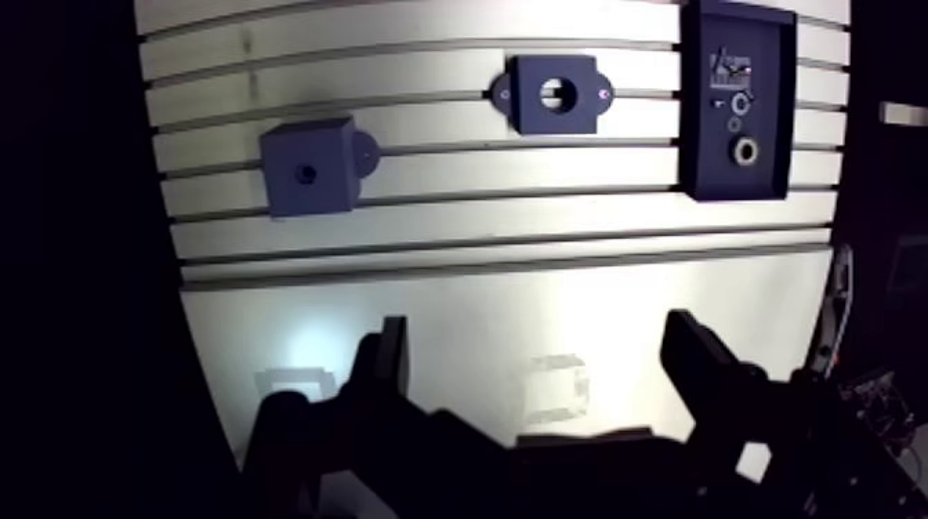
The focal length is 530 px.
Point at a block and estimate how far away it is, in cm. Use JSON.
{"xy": [326, 151], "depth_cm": 43.0}
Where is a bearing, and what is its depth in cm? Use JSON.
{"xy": [747, 149], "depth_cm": 49.7}
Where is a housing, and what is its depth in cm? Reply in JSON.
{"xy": [525, 109], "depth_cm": 46.5}
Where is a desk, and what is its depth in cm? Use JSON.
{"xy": [484, 276], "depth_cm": 54.4}
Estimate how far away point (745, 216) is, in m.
0.538
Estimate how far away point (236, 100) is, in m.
0.475
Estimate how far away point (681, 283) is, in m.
0.556
